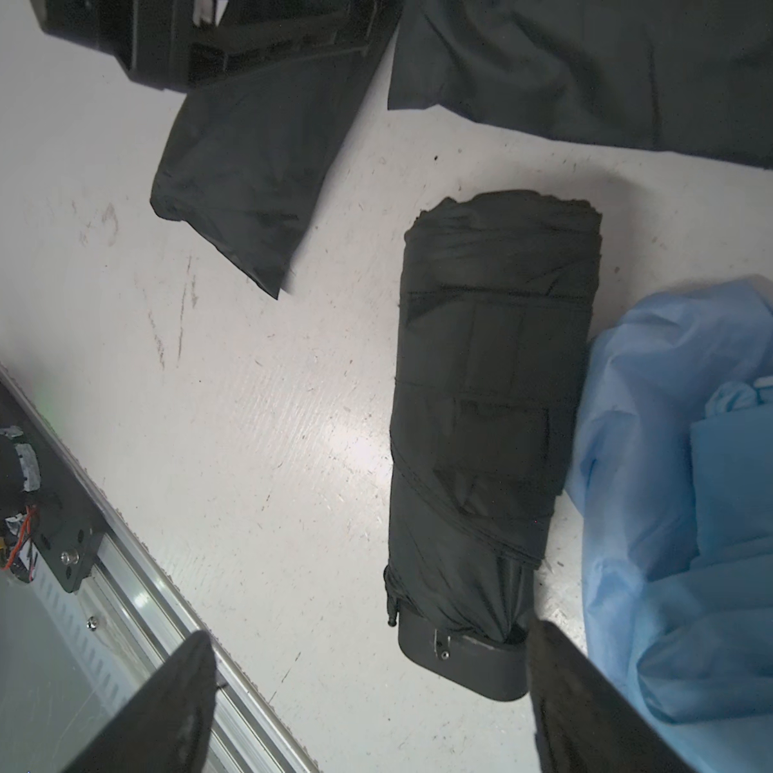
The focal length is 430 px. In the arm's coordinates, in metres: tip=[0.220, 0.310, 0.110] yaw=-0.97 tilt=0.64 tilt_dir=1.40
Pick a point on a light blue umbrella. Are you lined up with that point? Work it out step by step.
Light blue umbrella: pixel (763, 501)
Going straight down, the gripper lands at: (429, 545)
Offset right in the picture ~ 0.085 m
Offset up in the picture ~ 0.028 m
Picture right, in the arm's axes = (cos(yaw), sin(yaw)) = (cos(-0.97), sin(-0.97)) = (0.565, -0.825)
Picture up, in the arm's axes = (-sin(yaw), cos(yaw)) = (0.825, 0.565)
Move = offset right * picture right + offset up * picture up = 0.085 * (0.565, -0.825) + 0.028 * (0.825, 0.565) = (0.071, -0.054) m
Goal = tip + move = (0.220, 0.310) + (0.071, -0.054) = (0.291, 0.256) m
Length of the move = sqrt(0.071**2 + (-0.054)**2) = 0.089 m
Lined up (within 0.02 m)? 0.089 >= 0.02, so no
